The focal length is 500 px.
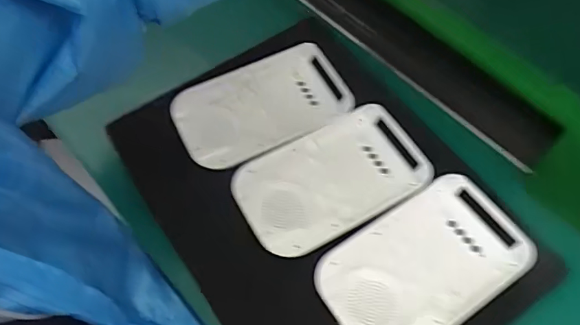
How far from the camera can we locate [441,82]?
0.531 meters

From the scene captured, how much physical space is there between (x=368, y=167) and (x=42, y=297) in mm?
288

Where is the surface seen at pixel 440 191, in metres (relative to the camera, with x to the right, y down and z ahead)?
(0.129, 0.025, 0.432)

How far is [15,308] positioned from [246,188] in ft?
0.714

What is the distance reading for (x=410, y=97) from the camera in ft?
1.650

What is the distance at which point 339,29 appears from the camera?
561 millimetres

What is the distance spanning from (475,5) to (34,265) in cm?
45.2

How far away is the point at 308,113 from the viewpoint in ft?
1.597

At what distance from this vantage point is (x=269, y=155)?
0.451 m

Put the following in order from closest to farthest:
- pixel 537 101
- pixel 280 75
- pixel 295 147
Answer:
pixel 537 101
pixel 295 147
pixel 280 75

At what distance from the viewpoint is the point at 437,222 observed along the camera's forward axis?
424mm

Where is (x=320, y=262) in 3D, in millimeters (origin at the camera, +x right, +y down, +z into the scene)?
(24, 79, 395)

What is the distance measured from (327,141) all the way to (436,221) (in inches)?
4.72

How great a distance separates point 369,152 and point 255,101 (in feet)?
0.401

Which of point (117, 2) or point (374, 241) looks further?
point (374, 241)

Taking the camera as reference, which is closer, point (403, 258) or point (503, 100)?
point (403, 258)

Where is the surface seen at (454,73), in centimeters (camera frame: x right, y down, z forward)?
(17.1, -9.2, 52.3)

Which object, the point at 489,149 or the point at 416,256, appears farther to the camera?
the point at 489,149

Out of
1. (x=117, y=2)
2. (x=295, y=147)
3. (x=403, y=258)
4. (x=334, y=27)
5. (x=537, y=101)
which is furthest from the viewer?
(x=334, y=27)

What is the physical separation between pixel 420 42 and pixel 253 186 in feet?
0.852

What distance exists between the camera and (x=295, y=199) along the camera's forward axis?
434 mm

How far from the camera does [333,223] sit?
1.359 ft

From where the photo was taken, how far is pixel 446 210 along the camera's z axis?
1.397 ft
